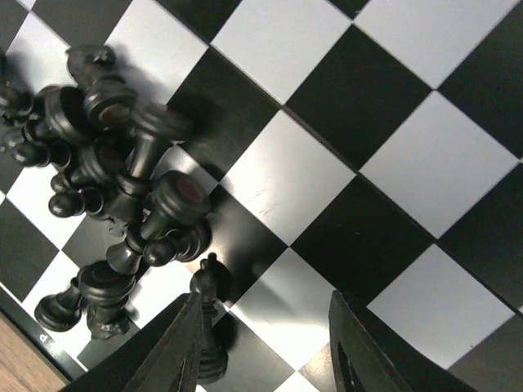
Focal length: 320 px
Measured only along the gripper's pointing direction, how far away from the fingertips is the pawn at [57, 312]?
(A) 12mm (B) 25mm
(A) 12mm
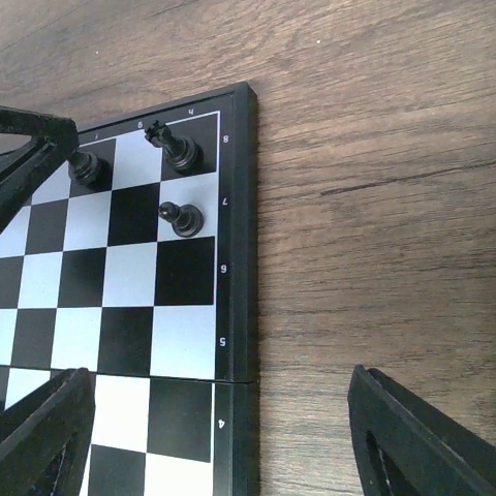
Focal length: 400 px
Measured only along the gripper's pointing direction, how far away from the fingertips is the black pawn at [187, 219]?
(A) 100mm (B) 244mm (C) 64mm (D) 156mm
(A) 100mm
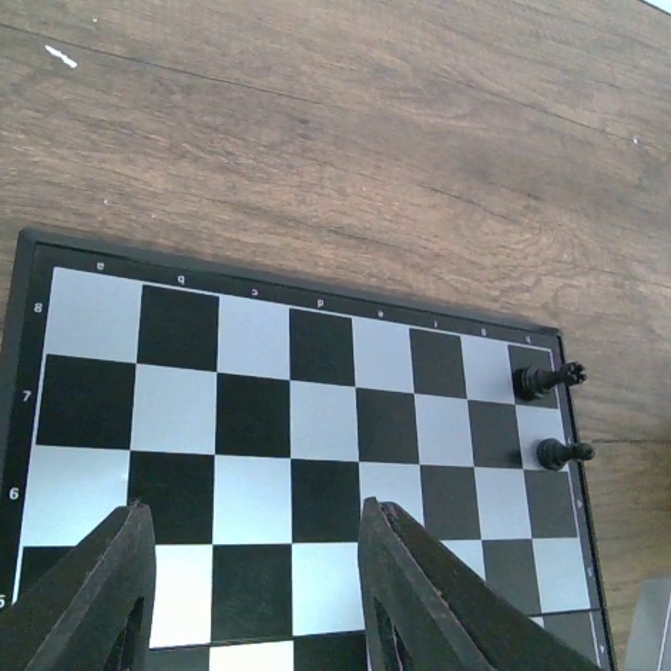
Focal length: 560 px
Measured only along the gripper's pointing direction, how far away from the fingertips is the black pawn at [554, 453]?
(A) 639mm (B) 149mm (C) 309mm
(B) 149mm
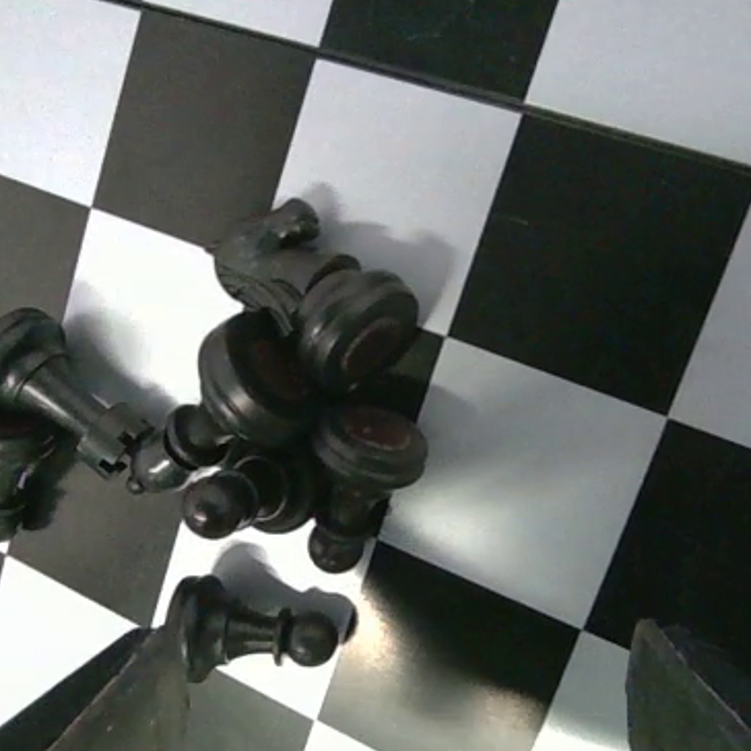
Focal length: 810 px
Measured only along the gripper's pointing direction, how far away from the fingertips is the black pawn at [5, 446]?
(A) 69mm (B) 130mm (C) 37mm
(C) 37mm
